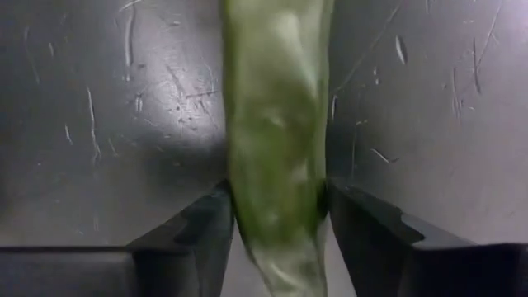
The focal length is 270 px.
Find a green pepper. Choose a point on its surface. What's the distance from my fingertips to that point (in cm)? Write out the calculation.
Where the fingertips would meet: at (289, 192), depth ≈ 10.9 cm
Green pepper: at (275, 29), depth ≈ 9.2 cm
Forward = object depth - fingertip depth = 9.2 - 10.9 = -1.7 cm
Right of the fingertips ≈ -0.6 cm
Down from the fingertips ≈ -5.9 cm
Straight-line distance = sqrt(forward^2 + right^2 + down^2) = sqrt((-1.7)^2 + (-0.6)^2 + (-5.9)^2) = 6.2 cm
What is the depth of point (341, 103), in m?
0.120
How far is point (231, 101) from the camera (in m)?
0.099
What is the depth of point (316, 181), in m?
0.104
